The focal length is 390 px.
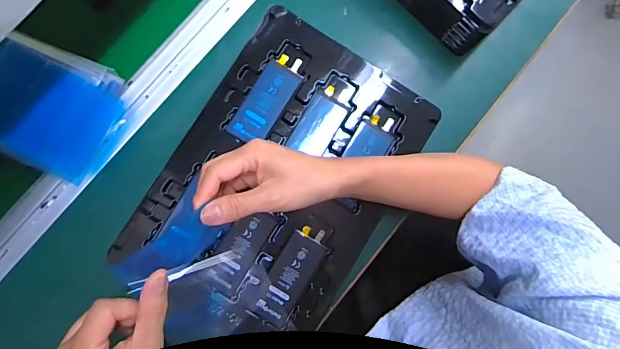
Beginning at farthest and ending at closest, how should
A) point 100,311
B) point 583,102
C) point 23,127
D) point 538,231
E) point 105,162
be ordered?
point 583,102 > point 105,162 > point 23,127 > point 538,231 > point 100,311

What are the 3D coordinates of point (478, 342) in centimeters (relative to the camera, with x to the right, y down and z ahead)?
(13.8, 13.7, 32.0)

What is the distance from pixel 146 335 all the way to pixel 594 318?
0.993 ft

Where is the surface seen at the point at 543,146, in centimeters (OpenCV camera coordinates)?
(82.8, -10.0, 139.3)

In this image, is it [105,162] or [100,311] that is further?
[105,162]

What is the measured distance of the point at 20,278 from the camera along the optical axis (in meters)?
0.430

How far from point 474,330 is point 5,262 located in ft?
1.547

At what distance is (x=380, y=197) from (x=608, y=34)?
53.04 inches

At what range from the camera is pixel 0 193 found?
409 millimetres

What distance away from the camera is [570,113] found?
1.347 m

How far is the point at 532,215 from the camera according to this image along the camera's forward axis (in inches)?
13.81

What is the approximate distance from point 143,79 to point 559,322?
1.482 ft

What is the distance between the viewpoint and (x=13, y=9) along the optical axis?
25.5 cm

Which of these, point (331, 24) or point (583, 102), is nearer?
point (331, 24)

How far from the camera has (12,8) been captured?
9.99 inches

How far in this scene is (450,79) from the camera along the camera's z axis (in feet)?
1.557

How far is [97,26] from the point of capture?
451mm

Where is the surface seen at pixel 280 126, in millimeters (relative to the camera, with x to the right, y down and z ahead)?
(-33, -53, 435)

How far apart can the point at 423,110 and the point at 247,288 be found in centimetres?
27.7

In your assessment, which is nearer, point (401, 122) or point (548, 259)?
point (548, 259)

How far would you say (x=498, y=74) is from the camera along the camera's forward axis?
0.481 meters

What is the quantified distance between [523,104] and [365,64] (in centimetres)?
116.5

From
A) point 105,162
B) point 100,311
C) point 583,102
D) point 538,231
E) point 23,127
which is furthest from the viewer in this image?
point 583,102
